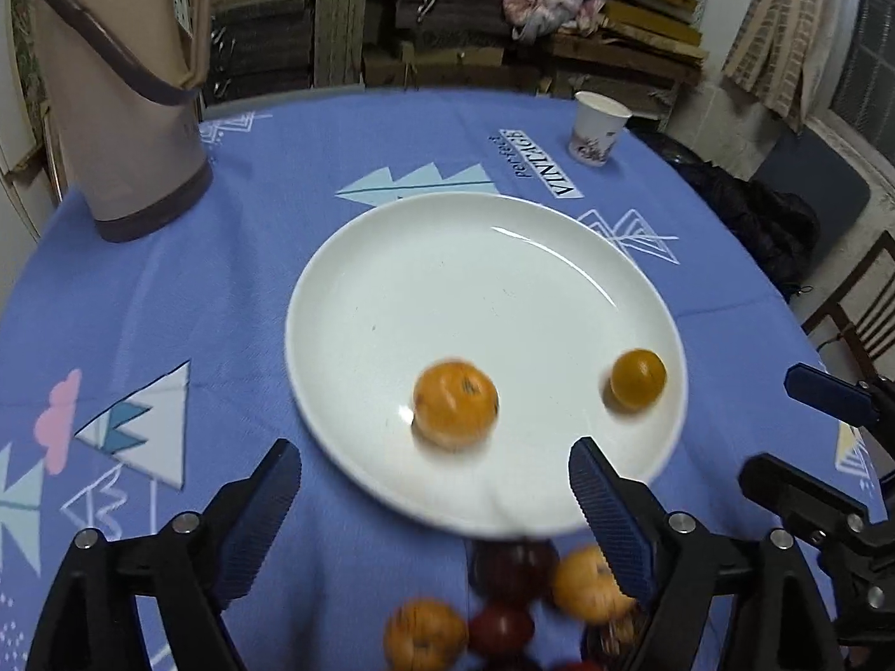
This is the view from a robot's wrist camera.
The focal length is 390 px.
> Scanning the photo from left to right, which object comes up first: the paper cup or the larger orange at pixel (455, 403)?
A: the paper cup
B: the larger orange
B
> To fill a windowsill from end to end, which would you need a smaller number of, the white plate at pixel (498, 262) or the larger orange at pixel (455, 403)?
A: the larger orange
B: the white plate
B
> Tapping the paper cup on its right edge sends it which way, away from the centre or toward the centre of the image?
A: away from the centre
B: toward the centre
B
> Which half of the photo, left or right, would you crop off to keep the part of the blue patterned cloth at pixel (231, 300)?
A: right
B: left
A
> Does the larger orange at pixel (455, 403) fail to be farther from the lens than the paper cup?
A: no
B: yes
B
